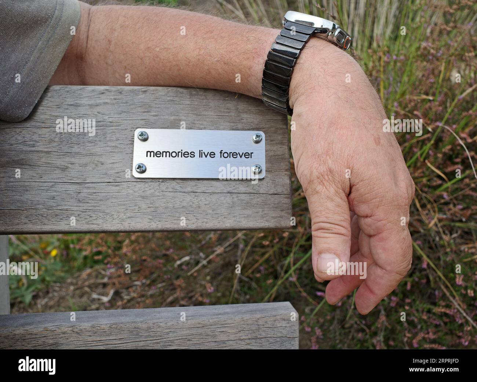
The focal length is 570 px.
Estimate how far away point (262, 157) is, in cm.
37.7
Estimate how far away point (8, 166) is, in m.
0.362
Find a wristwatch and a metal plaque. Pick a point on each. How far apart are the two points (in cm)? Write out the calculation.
Wristwatch: at (292, 52), depth ≈ 35.9 cm
Metal plaque: at (198, 154), depth ≈ 37.4 cm
Difference across the image ≈ 8.8 cm
Depth difference = 37.4 - 35.9 = 1.5 cm
Straight-line distance = √(difference across the image² + depth difference²) = √(8.8² + 1.5²) = 8.9 cm
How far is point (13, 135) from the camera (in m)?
0.366
